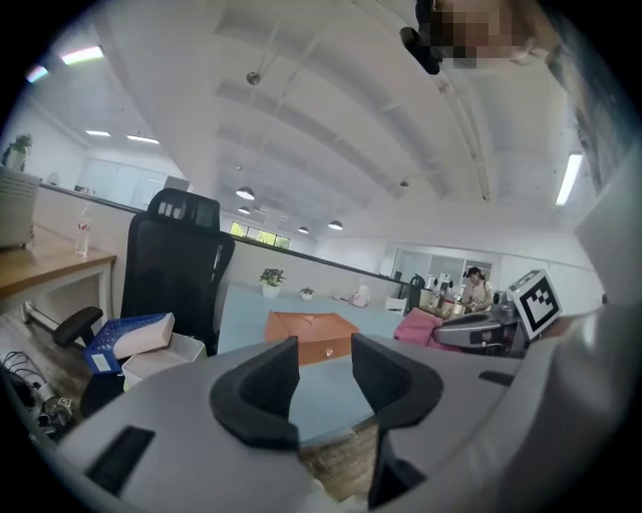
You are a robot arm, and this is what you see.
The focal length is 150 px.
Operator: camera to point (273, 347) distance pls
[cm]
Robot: 9.0 cm
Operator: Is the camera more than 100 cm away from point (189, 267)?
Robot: no
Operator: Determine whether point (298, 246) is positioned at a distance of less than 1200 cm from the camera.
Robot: yes
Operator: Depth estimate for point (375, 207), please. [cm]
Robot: 497.3 cm
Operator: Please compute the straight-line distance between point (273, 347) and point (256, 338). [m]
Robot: 0.358 m
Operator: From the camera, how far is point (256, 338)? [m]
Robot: 0.372 m
